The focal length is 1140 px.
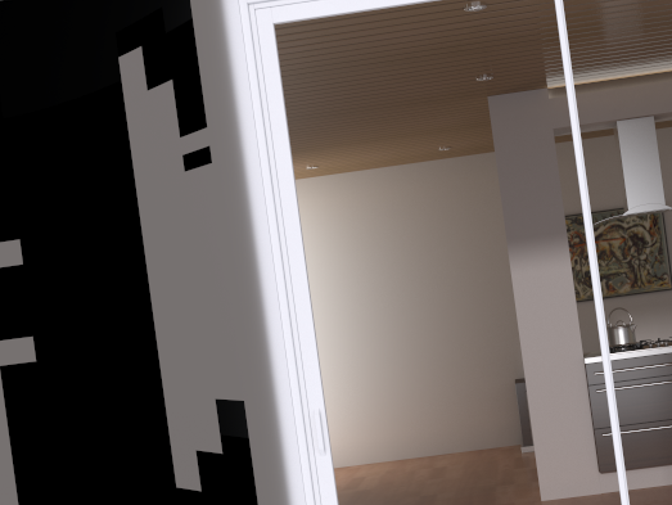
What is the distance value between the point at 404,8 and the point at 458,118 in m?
3.26

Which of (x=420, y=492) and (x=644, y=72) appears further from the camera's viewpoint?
(x=420, y=492)

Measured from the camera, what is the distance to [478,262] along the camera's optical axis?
10418mm

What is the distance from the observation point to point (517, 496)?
767 cm

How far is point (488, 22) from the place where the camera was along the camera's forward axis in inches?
217

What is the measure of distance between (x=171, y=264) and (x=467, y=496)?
14.3 feet

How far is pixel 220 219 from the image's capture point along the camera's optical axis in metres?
4.22

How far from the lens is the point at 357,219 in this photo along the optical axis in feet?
34.8

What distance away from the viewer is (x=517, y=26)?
5656 millimetres

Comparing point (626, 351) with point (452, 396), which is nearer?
point (626, 351)

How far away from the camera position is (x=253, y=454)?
417 cm

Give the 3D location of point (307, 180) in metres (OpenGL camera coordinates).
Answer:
(-0.26, 0.66, -10.69)

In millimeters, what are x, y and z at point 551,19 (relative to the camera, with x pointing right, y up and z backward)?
(1064, 1148, -5602)

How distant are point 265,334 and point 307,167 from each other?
19.1 feet

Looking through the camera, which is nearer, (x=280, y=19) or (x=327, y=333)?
(x=280, y=19)

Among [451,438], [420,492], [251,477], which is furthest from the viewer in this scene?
[451,438]

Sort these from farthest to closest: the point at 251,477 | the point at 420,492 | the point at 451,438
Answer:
the point at 451,438
the point at 420,492
the point at 251,477

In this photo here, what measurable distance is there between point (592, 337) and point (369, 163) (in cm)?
257

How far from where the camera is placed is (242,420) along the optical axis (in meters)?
4.18

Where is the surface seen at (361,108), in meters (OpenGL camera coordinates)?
(0.17, 0.93, -7.43)

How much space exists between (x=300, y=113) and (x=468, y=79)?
1.15 meters

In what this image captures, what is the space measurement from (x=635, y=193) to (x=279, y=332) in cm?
398

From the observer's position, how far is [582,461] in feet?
24.1
